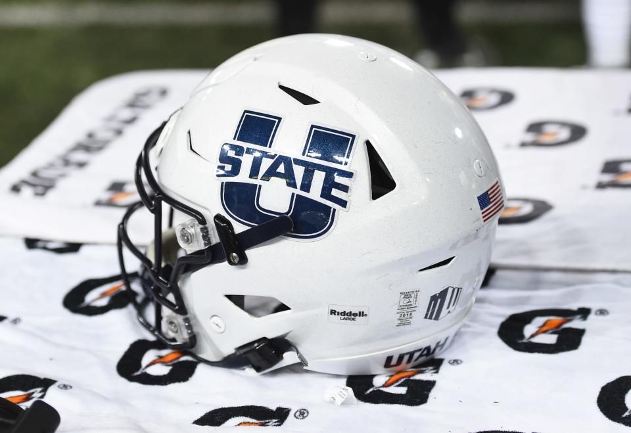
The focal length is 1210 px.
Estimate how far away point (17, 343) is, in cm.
111.6
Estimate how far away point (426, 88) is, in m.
1.006
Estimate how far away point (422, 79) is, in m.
1.011
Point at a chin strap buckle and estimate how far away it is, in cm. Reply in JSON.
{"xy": [261, 353], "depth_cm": 103.3}
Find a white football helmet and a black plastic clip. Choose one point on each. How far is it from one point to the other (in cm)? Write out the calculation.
White football helmet: at (316, 210), depth ≈ 97.3 cm
Black plastic clip: at (229, 242), depth ≈ 99.5 cm
Offset across the image ≈ 7.6 cm
Depth offset = 99.5 − 97.3 = 2.2 cm
Straight-line distance = √(offset across the image² + depth offset²) = √(7.6² + 2.2²) = 7.9 cm
